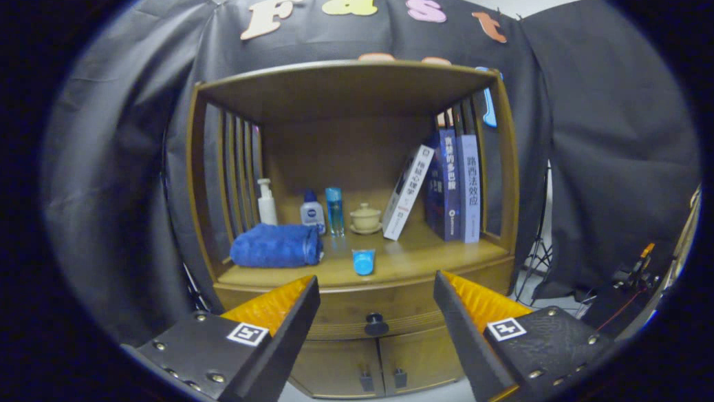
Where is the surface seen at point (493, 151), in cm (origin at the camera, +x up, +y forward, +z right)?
(22.1, 75.6, 53.7)

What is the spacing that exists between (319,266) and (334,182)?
0.33 metres

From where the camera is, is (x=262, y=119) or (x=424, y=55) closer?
(x=262, y=119)

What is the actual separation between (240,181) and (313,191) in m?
0.23

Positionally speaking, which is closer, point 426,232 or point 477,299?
point 477,299

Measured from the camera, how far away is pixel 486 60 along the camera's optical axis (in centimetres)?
73.0

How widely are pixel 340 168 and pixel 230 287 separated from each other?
471mm

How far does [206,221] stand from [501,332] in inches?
15.78

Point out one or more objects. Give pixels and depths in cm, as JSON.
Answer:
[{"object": "short blue-capped bottle", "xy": [311, 211], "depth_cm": 59.0}, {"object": "drawer", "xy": [351, 316], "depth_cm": 31.9}, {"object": "countertop", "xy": [427, 255], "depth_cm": 40.1}, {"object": "pale lidded cup", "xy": [365, 217], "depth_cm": 56.4}, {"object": "rolled blue towel", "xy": [274, 246], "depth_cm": 38.0}, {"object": "small blue cup", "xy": [363, 261], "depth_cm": 34.1}]

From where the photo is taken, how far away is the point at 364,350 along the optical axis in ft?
0.98

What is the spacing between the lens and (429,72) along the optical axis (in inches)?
12.99

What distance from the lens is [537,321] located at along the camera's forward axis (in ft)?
0.19

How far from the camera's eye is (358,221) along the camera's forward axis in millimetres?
572

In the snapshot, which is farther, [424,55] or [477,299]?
[424,55]

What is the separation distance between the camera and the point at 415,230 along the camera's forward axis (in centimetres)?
56.8

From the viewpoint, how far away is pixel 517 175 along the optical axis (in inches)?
12.60

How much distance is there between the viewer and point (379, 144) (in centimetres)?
65.3

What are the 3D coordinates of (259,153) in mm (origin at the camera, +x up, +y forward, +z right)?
(155, 600, -285)
